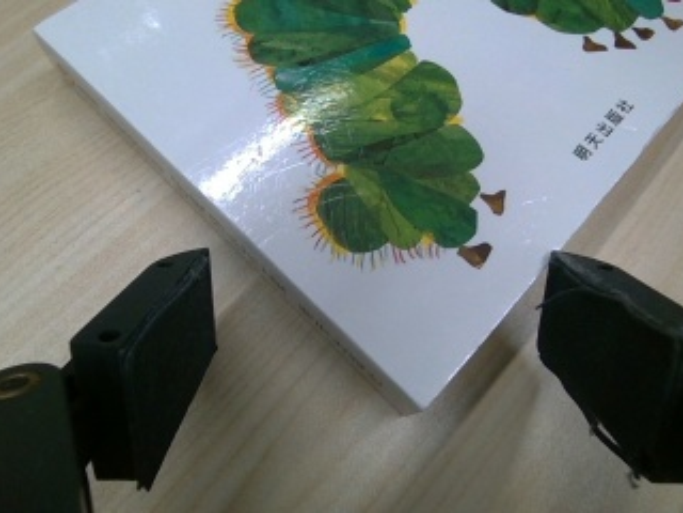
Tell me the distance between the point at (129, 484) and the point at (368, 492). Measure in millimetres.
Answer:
48
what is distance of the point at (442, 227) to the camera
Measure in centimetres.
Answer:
9.4
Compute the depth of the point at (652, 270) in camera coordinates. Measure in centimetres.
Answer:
12.0
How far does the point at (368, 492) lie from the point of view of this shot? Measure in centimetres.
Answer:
9.6
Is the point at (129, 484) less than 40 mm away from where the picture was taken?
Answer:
no
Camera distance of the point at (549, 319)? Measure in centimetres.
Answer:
9.1
